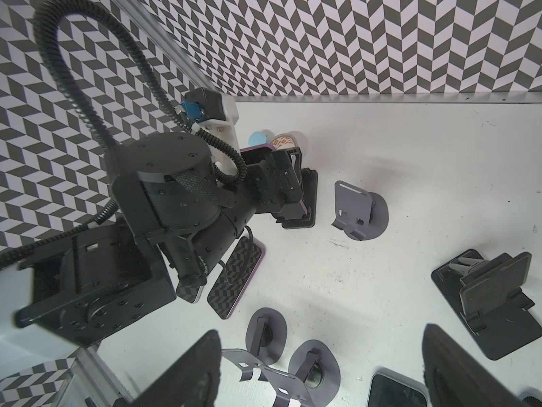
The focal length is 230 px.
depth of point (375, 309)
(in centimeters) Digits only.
31.2

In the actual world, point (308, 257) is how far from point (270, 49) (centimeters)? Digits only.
41.7

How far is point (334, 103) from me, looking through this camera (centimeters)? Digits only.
49.6

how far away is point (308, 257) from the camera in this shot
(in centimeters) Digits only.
40.2

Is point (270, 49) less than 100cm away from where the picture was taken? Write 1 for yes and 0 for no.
1

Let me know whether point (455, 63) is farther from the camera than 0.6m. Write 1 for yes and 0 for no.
0

